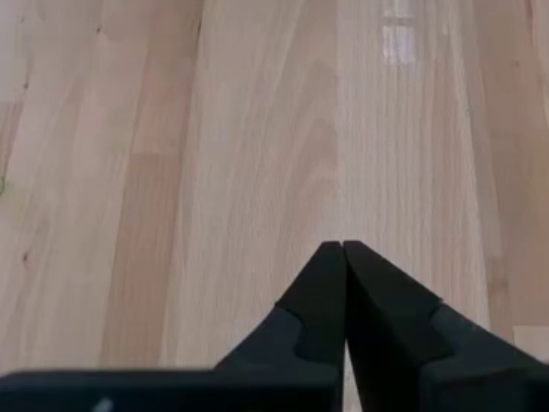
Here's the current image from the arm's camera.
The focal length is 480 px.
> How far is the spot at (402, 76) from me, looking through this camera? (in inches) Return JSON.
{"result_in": 13.5}
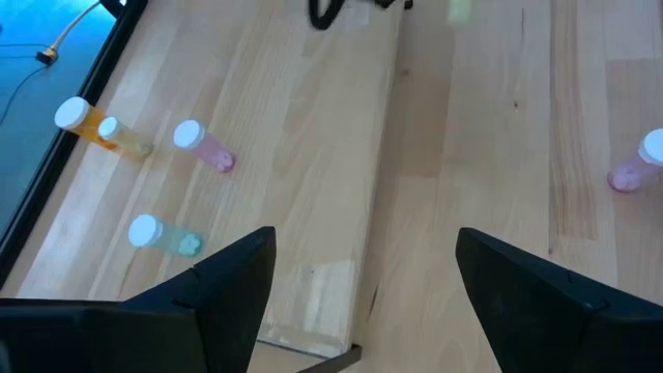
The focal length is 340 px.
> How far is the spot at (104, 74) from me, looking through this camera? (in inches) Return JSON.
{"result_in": 21.0}
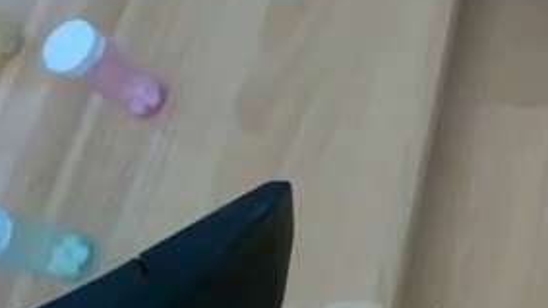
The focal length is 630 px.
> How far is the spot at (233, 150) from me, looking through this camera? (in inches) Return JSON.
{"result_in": 12.9}
